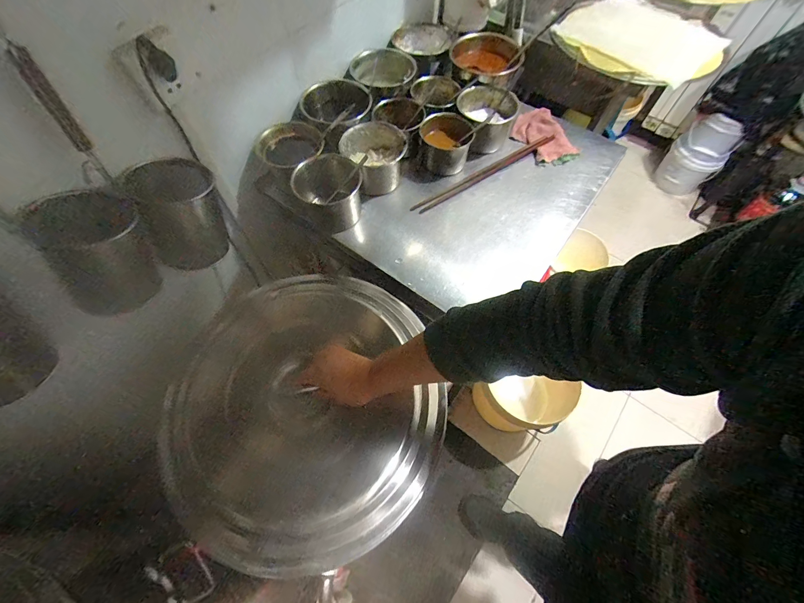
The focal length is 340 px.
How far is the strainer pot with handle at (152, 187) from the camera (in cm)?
55.8
